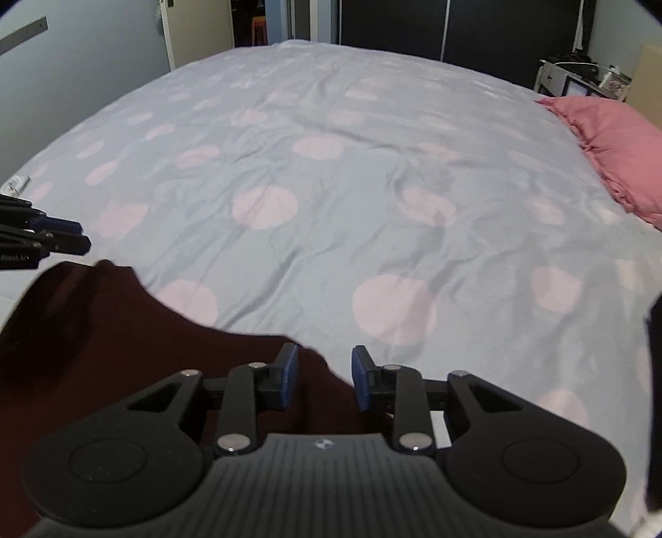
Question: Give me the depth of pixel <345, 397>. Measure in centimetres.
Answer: 17.7 cm

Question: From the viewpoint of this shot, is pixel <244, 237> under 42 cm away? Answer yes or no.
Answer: Yes

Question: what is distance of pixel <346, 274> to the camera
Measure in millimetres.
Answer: 270 mm

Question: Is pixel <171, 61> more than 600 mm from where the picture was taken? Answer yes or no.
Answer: Yes

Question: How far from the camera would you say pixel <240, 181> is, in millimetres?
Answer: 360 mm

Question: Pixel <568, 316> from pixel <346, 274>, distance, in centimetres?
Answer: 22.8 cm

